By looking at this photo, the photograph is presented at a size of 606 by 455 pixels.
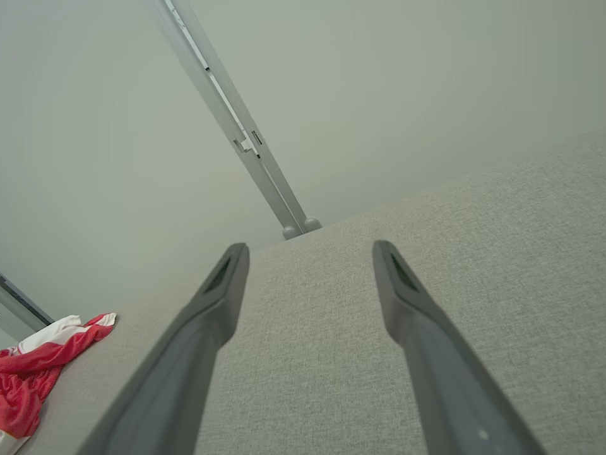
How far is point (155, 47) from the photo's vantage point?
0.664 metres

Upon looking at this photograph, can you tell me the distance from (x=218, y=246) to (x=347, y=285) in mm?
658

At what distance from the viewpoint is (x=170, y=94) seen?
2.335 feet

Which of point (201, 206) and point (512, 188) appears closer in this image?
point (512, 188)

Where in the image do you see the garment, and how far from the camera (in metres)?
(2,385), 0.423 metres

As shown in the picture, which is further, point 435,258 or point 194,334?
point 435,258

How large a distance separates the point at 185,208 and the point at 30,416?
1.854 ft

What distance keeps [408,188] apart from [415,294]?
73.3 cm

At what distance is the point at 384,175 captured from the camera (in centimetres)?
76.4

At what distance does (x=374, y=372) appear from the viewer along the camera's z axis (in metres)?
0.237

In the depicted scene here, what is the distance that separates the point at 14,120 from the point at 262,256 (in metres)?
0.807

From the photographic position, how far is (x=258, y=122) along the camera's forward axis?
28.63 inches

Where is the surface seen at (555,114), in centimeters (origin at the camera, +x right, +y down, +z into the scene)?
(54.7, -24.4, 65.9)

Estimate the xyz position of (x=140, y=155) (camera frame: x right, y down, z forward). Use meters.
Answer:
(-0.422, -0.187, 0.792)

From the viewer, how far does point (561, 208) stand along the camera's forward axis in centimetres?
28.7

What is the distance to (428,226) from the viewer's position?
1.166ft

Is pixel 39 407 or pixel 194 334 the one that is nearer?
pixel 194 334

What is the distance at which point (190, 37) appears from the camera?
64.8 cm
